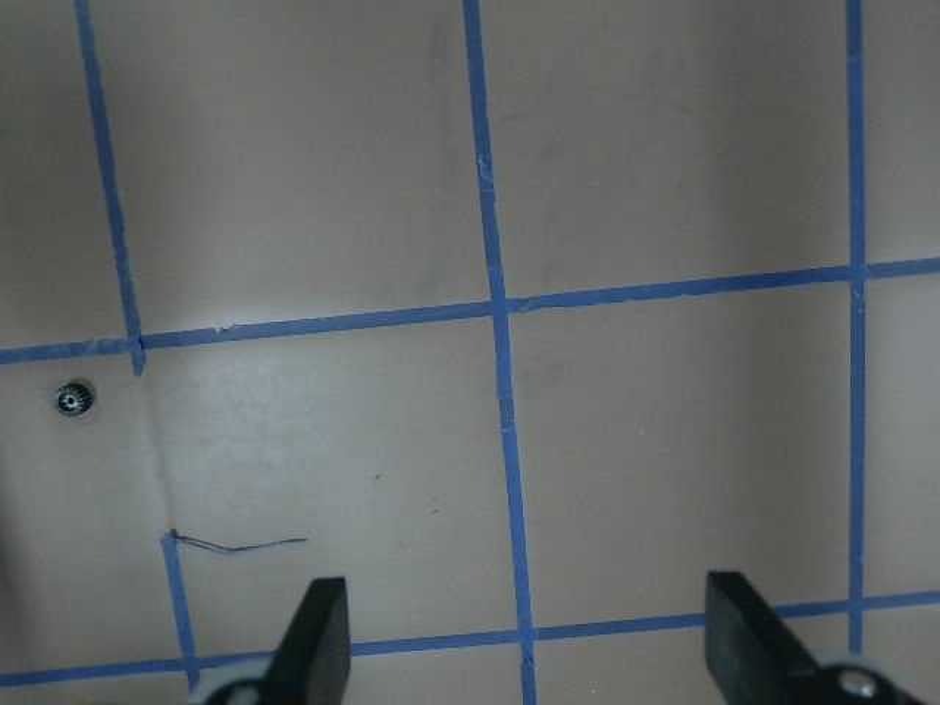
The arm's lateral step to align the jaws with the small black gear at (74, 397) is 282 millimetres left.
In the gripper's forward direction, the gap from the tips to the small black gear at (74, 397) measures 300 millimetres.
